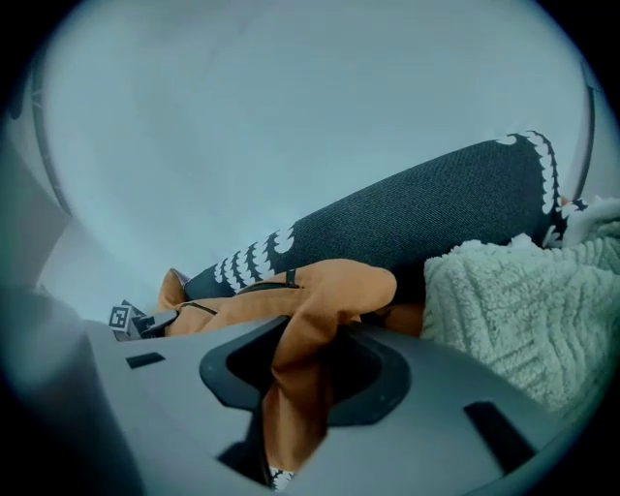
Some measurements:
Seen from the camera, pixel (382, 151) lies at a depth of 17 centimetres.
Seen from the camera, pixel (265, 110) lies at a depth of 15 centimetres.
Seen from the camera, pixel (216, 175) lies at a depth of 23 centimetres.
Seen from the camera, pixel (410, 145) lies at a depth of 15 centimetres.
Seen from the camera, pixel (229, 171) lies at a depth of 22 centimetres.
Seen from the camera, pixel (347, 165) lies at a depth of 19 centimetres.
